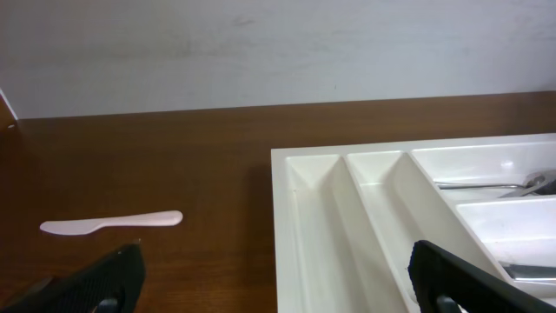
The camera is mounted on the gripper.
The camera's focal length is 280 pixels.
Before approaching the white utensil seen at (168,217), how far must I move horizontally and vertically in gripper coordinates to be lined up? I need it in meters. 0.133 m left; 0.144 m down.
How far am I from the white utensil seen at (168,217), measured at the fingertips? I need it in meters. Approx. 0.282 m.
